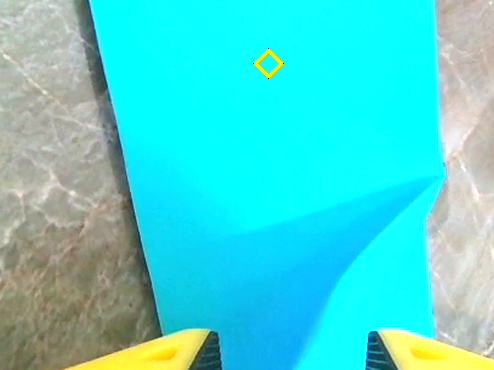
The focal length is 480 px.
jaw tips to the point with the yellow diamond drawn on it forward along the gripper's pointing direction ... 39 mm
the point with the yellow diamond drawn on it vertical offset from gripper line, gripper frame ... 47 mm up
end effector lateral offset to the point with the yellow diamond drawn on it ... 6 mm to the left
